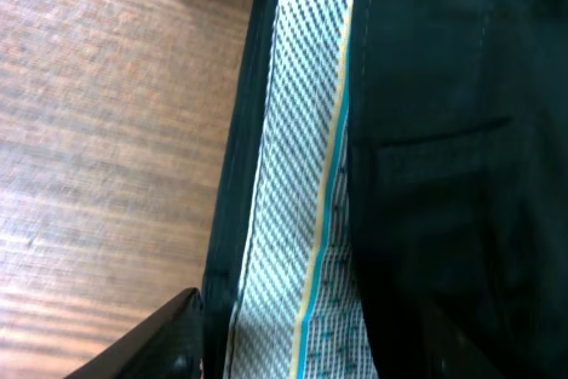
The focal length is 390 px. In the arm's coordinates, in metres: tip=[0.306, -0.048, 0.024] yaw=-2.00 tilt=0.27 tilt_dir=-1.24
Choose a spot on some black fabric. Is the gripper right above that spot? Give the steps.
Black fabric: pixel (526, 136)
Going straight down, the gripper lands at: (304, 285)
Error right in the picture ≈ 0.079 m
Error up in the picture ≈ 0.035 m
Picture right, in the arm's axes = (cos(yaw), sin(yaw)) = (cos(-2.00), sin(-2.00)) = (-0.416, -0.909)
Picture up, in the arm's axes = (-sin(yaw), cos(yaw)) = (0.909, -0.416)
Move = error right · picture right + error up · picture up = 0.079 · (-0.416, -0.909) + 0.035 · (0.909, -0.416) = (-0.001, -0.086) m
New position = tip + move = (0.306, -0.048) + (-0.001, -0.086) = (0.305, -0.134) m
Distance to move = √((-0.001)² + (-0.086)²) = 0.086 m
Lined up (within 0.02 m)? 0.086 ≥ 0.02, so no
